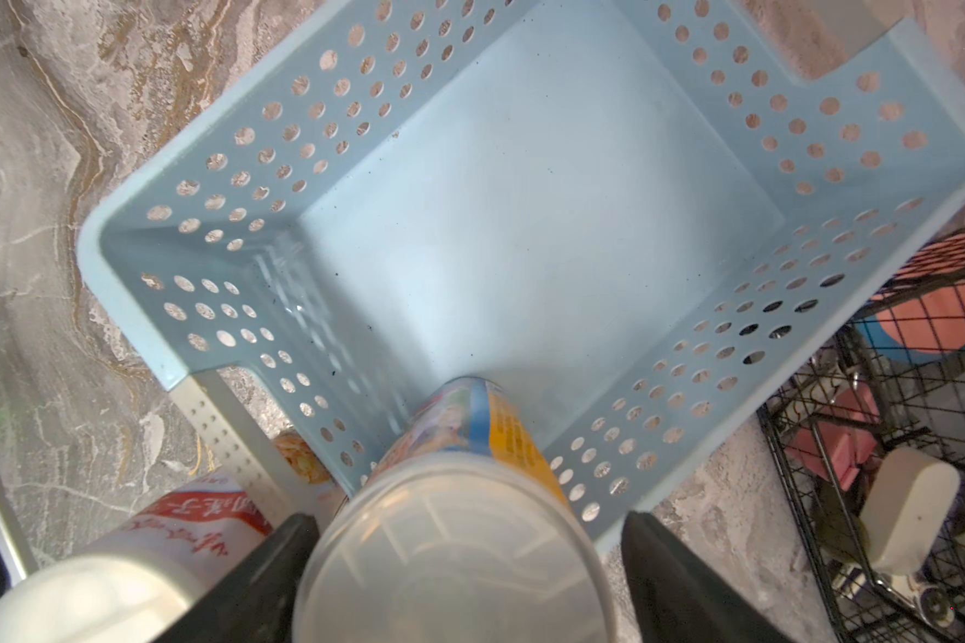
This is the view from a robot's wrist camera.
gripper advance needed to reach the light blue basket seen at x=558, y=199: 164 millimetres
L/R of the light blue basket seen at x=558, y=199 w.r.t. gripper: Right
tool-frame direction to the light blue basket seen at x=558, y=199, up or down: Up
